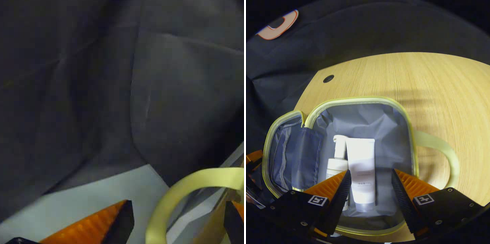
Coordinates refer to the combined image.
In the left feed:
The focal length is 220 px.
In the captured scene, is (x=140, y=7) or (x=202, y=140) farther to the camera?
(x=202, y=140)

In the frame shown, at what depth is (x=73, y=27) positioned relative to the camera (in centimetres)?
45.9

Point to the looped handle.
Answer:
(159, 222)

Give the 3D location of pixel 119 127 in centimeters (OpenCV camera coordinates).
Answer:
(-0.9, 2.0, 75.7)

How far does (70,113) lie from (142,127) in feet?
0.956

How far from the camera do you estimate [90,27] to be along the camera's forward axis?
49.4cm

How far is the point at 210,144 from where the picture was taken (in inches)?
29.87

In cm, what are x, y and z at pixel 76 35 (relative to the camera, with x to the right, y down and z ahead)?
(-12.5, -23.9, 48.1)

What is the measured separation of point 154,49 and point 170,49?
5.1 cm

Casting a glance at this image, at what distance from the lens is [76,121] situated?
635mm

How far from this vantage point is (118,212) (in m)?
0.126

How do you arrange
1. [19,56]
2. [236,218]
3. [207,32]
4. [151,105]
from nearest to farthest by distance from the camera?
1. [236,218]
2. [19,56]
3. [207,32]
4. [151,105]

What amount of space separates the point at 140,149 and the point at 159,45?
46.4 cm

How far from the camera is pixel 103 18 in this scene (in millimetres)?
502

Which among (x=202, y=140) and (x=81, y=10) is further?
(x=202, y=140)

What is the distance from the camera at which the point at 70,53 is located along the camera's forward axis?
50.4cm

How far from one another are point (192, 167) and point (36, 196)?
0.645 m

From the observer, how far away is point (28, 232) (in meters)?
0.611
